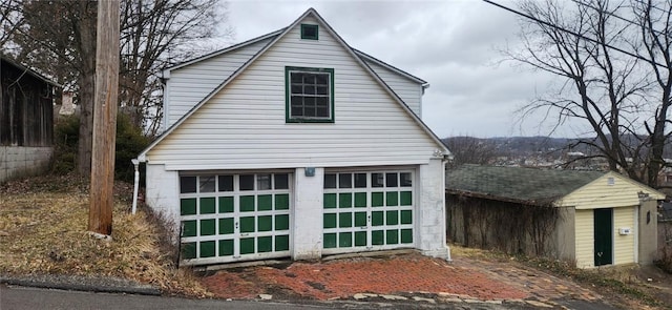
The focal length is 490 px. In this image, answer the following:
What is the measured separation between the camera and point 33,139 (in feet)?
60.1

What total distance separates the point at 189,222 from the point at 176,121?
245cm

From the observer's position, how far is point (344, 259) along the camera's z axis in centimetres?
1269

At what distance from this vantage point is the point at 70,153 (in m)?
20.4

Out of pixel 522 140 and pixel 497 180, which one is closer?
pixel 497 180

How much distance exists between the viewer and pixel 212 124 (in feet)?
38.0

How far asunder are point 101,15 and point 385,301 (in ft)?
22.9

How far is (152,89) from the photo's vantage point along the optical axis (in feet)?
92.2

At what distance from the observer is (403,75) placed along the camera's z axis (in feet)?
51.1

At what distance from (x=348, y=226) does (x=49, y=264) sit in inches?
297

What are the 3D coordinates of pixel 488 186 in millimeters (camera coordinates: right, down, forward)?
(7000, 1443, 22531)

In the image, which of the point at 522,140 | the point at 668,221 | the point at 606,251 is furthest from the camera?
the point at 522,140

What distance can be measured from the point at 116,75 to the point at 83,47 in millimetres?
11533

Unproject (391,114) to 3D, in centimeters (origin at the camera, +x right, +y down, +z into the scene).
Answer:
(146, -109, 1306)

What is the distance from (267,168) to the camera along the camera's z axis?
12.2 m

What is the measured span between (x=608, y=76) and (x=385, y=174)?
25.7m

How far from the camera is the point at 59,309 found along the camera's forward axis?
6.00 meters

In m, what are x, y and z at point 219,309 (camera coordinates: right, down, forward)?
(-1.64, 2.19, 6.96)

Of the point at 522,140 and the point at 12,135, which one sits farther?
the point at 522,140

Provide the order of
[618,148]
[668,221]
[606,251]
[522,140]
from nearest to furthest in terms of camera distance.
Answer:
1. [606,251]
2. [668,221]
3. [618,148]
4. [522,140]

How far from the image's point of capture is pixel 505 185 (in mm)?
22047

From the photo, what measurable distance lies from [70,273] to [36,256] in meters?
0.79

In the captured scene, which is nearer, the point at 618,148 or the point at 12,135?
the point at 12,135
